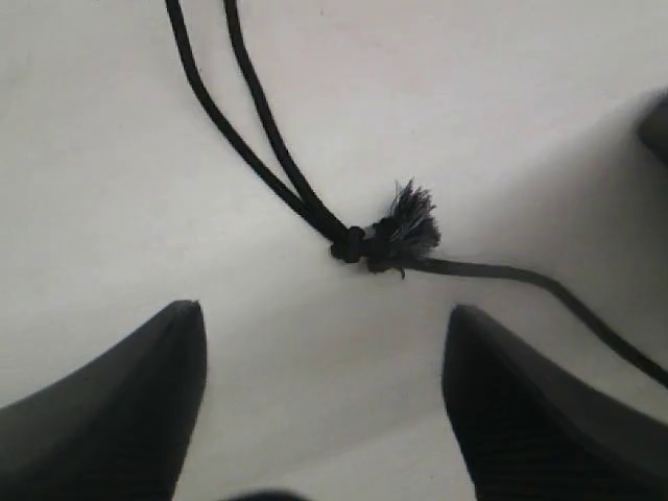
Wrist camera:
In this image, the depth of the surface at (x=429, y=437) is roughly 27.6 cm.
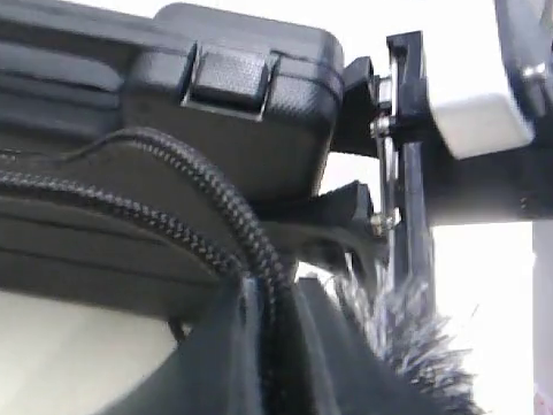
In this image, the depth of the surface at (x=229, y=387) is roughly 7.3 cm.
